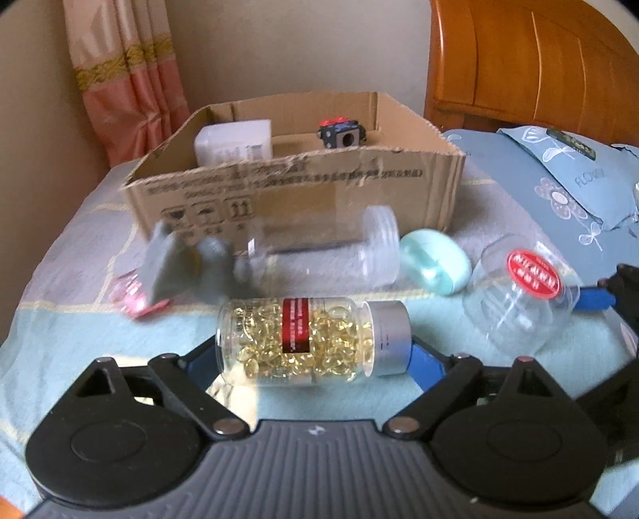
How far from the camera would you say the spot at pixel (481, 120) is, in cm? About 68.5 cm.
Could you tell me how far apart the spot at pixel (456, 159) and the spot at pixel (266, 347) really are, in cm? Around 17.3 cm.
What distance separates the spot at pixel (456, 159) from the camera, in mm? Maybe 183 mm.
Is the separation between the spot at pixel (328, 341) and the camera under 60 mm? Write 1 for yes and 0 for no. 0
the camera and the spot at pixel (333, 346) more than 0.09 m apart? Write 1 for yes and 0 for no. 1
